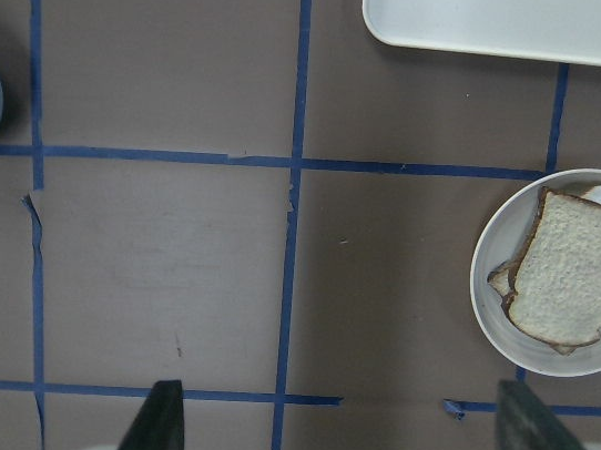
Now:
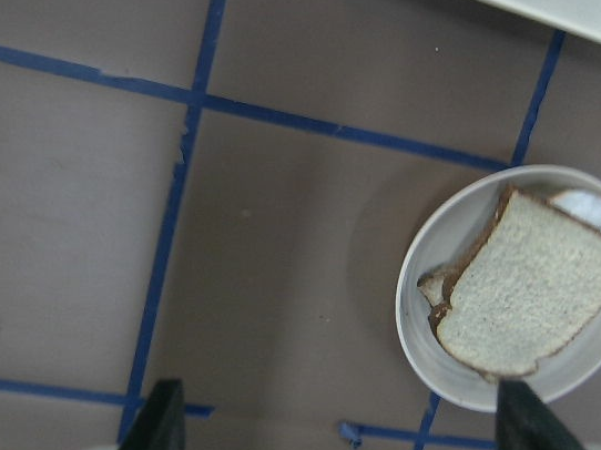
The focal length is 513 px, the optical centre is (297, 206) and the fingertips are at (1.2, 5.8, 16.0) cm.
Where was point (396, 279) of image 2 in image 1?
[468, 278]
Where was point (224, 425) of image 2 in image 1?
[352, 411]
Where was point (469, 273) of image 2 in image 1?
[526, 263]
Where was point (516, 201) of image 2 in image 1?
[551, 199]
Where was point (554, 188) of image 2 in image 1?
[585, 186]
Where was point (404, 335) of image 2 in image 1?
[483, 323]
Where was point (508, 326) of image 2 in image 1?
[567, 303]
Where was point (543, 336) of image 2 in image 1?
[600, 308]
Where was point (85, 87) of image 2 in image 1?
[219, 168]
